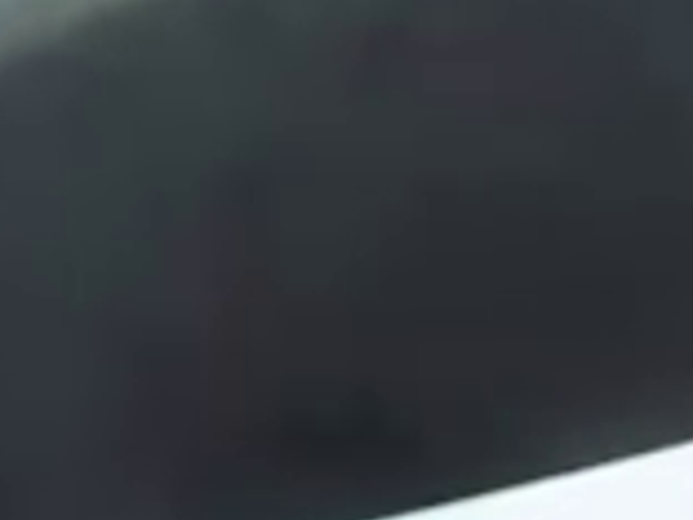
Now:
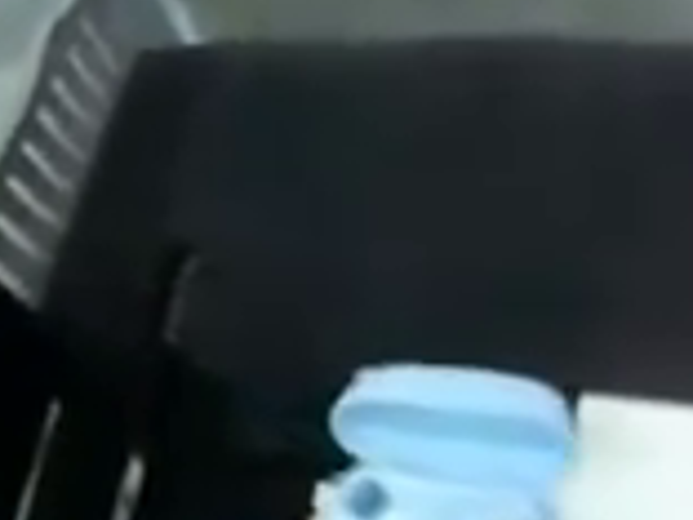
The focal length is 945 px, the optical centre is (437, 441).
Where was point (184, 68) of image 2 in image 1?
out of view
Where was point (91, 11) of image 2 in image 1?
out of view
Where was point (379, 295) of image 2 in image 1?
out of view
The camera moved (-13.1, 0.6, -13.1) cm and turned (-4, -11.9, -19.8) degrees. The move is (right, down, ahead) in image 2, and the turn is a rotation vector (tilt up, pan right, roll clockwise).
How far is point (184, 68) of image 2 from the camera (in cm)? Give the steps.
Same point in image 1: out of view, so can't triangulate
Depth by eye ≈ 46.6 cm
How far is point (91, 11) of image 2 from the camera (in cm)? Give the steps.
Same point in image 1: out of view, so can't triangulate
Depth by eye ≈ 41.7 cm
